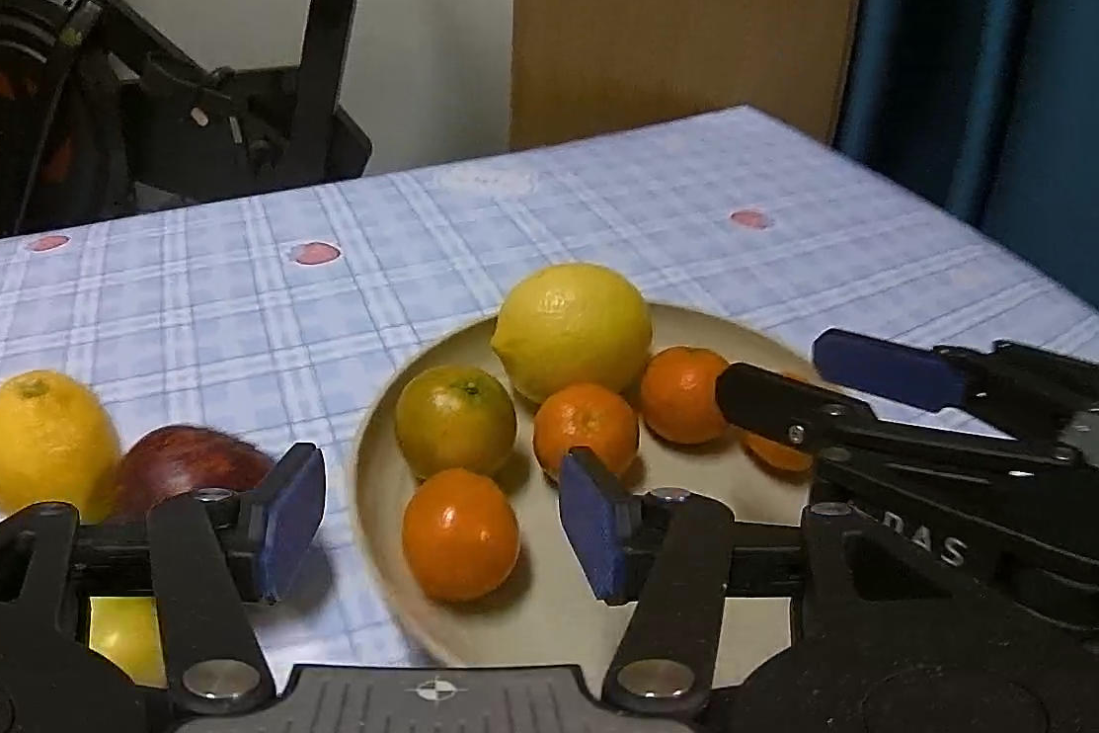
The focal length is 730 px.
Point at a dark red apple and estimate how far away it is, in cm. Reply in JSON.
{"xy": [174, 458], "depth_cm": 18.3}
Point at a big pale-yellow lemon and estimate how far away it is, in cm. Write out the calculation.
Pixel: (569, 325)
Endpoints: (492, 339), (651, 321)
Size in pixels = √((651 - 492)² + (339 - 321)²) = 160 px
Physical size ≈ 5.7 cm
Distance from the camera = focal length × physical size / size in pixels = 730 × 5.7 / 160 = 26.0 cm
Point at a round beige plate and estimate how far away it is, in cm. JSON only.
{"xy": [541, 619], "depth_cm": 19.5}
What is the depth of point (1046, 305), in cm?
32.2
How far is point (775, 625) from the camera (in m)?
0.178
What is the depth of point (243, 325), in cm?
31.9
